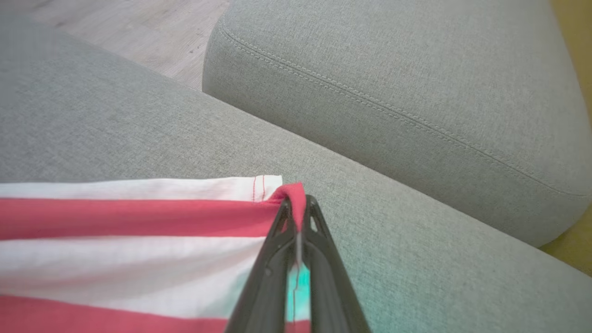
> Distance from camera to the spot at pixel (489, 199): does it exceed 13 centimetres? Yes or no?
yes
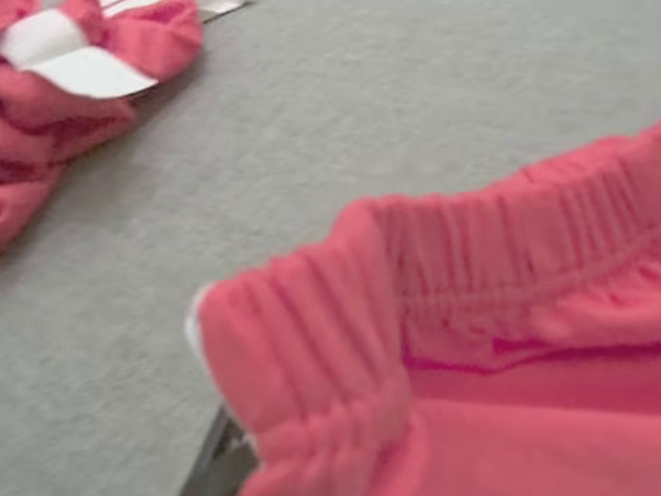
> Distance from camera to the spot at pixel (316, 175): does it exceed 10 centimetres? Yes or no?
yes
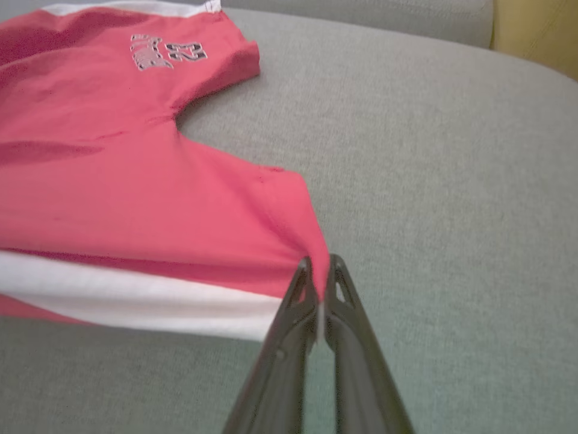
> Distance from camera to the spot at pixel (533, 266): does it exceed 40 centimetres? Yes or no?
no
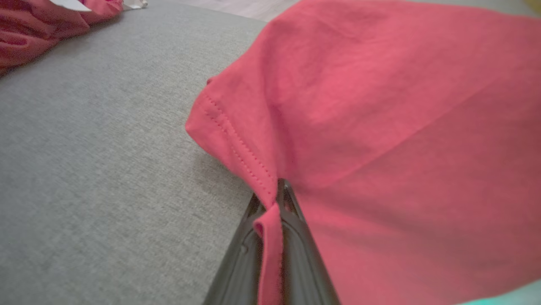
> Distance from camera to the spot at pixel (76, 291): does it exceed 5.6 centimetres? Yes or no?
yes
